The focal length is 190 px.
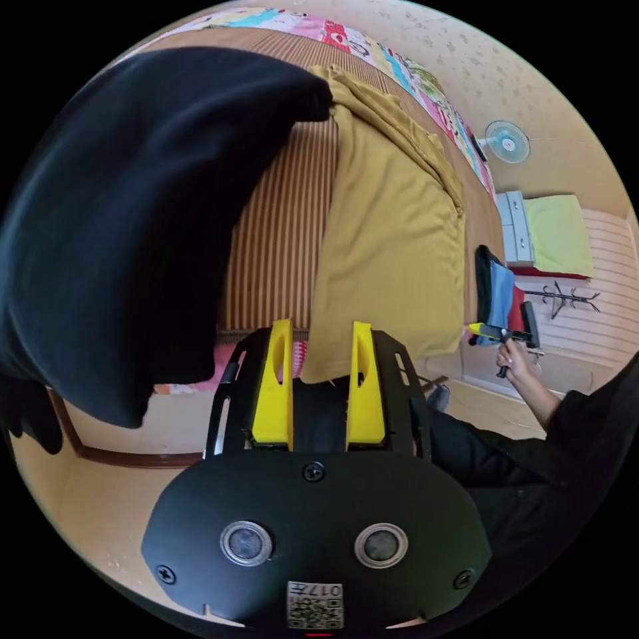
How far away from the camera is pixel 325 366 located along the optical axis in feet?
0.76

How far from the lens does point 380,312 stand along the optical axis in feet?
0.89

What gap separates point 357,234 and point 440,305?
0.26m

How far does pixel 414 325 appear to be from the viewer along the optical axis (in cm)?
32.0

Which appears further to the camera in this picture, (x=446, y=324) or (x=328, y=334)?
(x=446, y=324)

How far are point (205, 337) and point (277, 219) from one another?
0.491 ft

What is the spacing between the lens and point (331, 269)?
221 mm

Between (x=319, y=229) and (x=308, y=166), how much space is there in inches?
3.83

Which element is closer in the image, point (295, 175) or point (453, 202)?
point (295, 175)

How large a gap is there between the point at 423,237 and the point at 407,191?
97 mm

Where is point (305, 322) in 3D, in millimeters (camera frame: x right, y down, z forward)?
(-21, -4, 226)

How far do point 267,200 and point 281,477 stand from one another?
0.791 ft

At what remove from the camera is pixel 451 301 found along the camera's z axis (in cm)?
40.0

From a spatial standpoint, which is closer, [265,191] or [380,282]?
[265,191]

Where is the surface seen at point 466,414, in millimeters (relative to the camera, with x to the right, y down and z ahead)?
(1245, 763, 1235)

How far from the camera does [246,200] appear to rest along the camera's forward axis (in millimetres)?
167

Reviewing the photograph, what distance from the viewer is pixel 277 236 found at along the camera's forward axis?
0.20 metres

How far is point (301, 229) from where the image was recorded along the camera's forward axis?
20.8 cm

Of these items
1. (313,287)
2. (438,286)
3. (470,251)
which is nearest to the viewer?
(313,287)

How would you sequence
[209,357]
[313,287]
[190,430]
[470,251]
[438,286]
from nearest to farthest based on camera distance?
[209,357] → [313,287] → [438,286] → [470,251] → [190,430]

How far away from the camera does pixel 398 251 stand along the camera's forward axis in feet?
0.92

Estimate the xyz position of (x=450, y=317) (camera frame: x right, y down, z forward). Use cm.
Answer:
(31.9, -2.2, 40.4)
